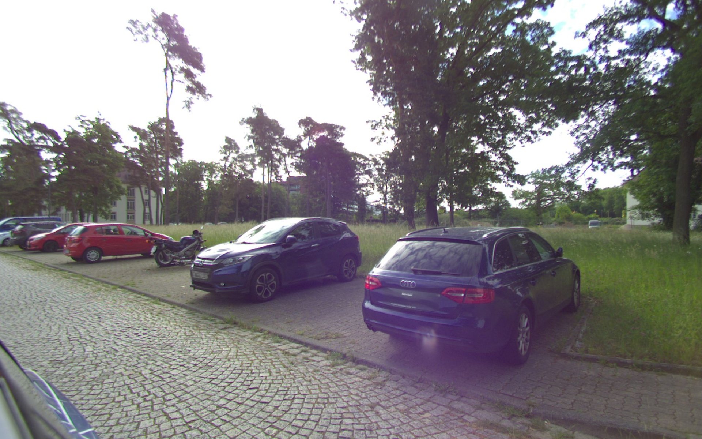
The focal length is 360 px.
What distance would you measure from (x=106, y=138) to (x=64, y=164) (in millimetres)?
7591

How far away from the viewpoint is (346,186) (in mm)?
62106

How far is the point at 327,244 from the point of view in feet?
27.4

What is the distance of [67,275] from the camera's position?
11.0 meters

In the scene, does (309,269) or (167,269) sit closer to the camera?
(309,269)

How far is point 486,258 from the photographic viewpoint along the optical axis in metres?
3.72

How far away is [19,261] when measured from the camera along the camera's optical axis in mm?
15615

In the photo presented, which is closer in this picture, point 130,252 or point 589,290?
point 589,290

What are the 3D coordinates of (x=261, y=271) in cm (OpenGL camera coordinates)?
(-157, -96, -680)

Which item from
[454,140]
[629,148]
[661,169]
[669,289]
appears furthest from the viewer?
[661,169]

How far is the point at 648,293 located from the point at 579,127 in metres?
18.4

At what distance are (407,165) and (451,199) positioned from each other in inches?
350

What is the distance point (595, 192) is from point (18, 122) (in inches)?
2887

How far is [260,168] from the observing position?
66.0m

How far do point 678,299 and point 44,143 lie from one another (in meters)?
60.2

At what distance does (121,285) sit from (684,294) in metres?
11.0

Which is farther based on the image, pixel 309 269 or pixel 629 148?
pixel 629 148

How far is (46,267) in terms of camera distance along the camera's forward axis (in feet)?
43.5

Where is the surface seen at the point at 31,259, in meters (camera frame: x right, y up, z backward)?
(-13.84, -1.75, -16.08)

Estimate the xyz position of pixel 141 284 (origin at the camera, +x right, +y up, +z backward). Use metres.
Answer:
(-5.08, -1.60, -9.08)

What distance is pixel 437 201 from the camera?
1334 inches

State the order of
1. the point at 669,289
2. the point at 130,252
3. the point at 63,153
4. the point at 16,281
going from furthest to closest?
the point at 63,153 → the point at 130,252 → the point at 16,281 → the point at 669,289

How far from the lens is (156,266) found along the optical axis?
1191 cm
